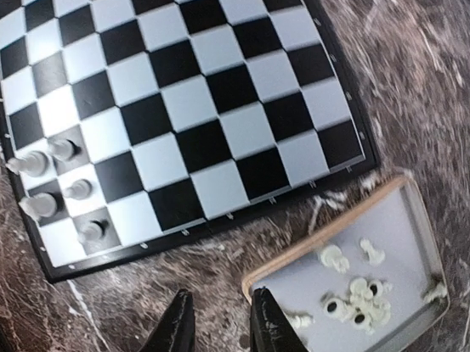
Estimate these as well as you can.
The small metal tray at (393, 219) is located 19.7 cm from the end effector's fingertips.
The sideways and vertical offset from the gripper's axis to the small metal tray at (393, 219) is 14.9 cm right and 6.0 cm down.
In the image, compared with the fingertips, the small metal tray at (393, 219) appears higher.
